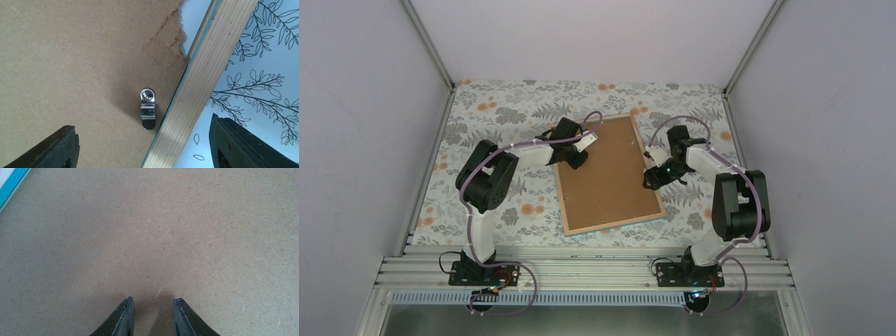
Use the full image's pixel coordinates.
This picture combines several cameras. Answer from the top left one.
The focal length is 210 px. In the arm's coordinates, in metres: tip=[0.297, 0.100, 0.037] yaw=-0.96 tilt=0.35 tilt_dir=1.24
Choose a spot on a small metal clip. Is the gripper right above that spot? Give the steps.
Small metal clip: pixel (147, 106)
Spot straight below the gripper: (150, 117)
Offset right in the image ≈ -0.002 m
Offset up in the image ≈ 0.006 m
Image right, in the arm's axes = (cos(yaw), sin(yaw)) = (cos(-0.96), sin(-0.96)) = (0.574, -0.819)
Image up, in the arm's axes = (-sin(yaw), cos(yaw)) = (0.819, 0.574)
Move = offset right × image right + offset up × image up = -0.002 × (0.574, -0.819) + 0.006 × (0.819, 0.574) = (0.004, 0.005) m
New position = tip + move = (0.297, 0.100) + (0.004, 0.005) = (0.301, 0.105) m
Length of the move = √(0.004² + 0.005²) = 0.006 m
Lined up (within 0.02 m)? 0.006 < 0.02, so yes
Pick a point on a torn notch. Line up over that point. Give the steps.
Torn notch: pixel (196, 9)
Spot straight below the gripper: (150, 117)
Offset right in the image ≈ 0.023 m
Offset up in the image ≈ 0.059 m
Image right, in the arm's axes = (cos(yaw), sin(yaw)) = (cos(-0.96), sin(-0.96)) = (0.574, -0.819)
Image up, in the arm's axes = (-sin(yaw), cos(yaw)) = (0.819, 0.574)
Move = offset right × image right + offset up × image up = 0.023 × (0.574, -0.819) + 0.059 × (0.819, 0.574) = (0.062, 0.015) m
New position = tip + move = (0.297, 0.100) + (0.062, 0.015) = (0.359, 0.115) m
Length of the move = √(0.062² + 0.015²) = 0.064 m
Lined up before moving (within 0.02 m)? 0.064 ≥ 0.02, so no
